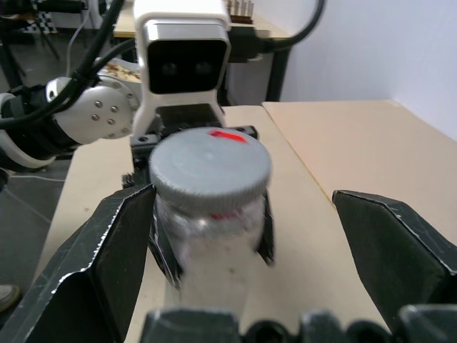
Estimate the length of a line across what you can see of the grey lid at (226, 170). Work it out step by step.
Actual size: about 4.3 cm
Endpoints: (150, 170), (270, 170)
Size in the image = 270 - 150 = 120 px
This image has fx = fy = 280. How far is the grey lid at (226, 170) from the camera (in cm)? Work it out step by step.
Depth = focal length * actual size / size in the image = 280 * 4.3 / 120 = 10.0 cm
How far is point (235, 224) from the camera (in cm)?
10.1
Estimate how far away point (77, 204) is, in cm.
37.6
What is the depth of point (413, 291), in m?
0.06
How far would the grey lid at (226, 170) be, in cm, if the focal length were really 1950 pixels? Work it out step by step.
Depth = focal length * actual size / size in the image = 1950 * 4.3 / 120 = 69.9 cm
